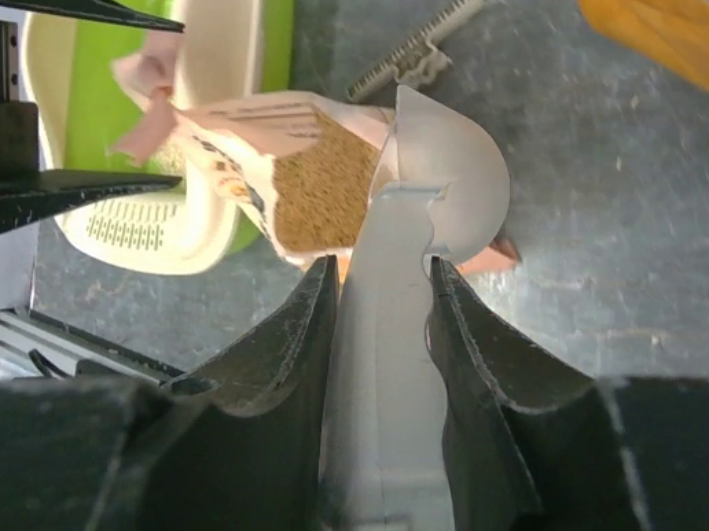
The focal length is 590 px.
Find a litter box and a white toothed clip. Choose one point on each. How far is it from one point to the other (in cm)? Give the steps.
Litter box: pixel (154, 236), depth ≈ 55.8 cm
White toothed clip: pixel (418, 61), depth ≈ 51.7 cm
Gap across the image ≈ 29.2 cm
Depth gap = 55.8 - 51.7 = 4.1 cm
Distance = √(gap across the image² + depth gap²) = √(29.2² + 4.1²) = 29.5 cm
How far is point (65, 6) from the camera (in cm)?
27.4
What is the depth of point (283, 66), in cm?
57.8
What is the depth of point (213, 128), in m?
0.31
